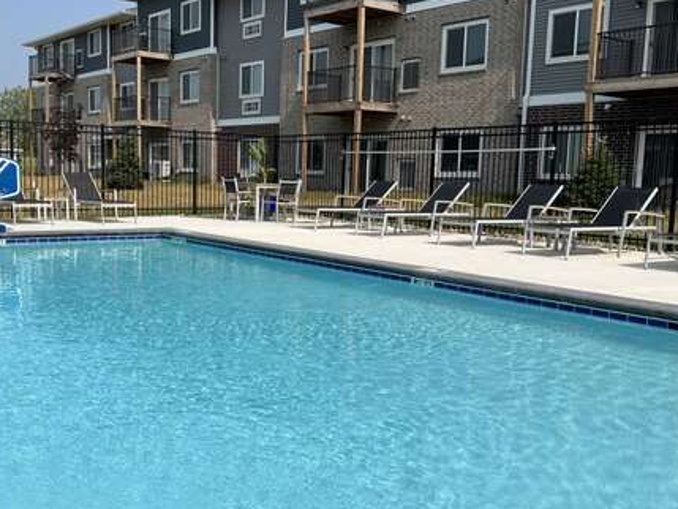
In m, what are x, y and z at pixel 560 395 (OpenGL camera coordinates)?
(1.32, -0.85, -4.57)

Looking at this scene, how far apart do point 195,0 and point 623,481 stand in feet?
90.5

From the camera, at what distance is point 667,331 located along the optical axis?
238 inches

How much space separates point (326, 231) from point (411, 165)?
777 cm

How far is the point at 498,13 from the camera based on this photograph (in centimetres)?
1808

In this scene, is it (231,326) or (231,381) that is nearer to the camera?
(231,381)

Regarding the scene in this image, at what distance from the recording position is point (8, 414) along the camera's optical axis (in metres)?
3.78

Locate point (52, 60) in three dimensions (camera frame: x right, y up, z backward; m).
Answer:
(-14.55, 9.87, -36.56)

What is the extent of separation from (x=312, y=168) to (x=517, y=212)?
1344 cm

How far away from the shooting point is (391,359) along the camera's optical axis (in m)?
5.28

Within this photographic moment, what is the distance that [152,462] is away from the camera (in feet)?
10.8

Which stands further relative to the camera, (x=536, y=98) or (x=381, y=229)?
(x=536, y=98)

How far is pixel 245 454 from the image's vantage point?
3.46m

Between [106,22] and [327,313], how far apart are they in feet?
97.3

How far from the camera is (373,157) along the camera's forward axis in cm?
2246

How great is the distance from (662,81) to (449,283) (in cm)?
854

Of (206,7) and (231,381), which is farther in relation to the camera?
(206,7)

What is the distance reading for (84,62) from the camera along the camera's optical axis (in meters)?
34.4

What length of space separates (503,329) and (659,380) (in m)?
1.54

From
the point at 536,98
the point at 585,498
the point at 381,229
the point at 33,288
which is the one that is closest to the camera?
the point at 585,498

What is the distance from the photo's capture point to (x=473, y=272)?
7921mm

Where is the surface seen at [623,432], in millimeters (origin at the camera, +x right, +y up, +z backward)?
(1463, -920, -3955)

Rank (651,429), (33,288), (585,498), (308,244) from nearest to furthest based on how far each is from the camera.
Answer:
1. (585,498)
2. (651,429)
3. (33,288)
4. (308,244)
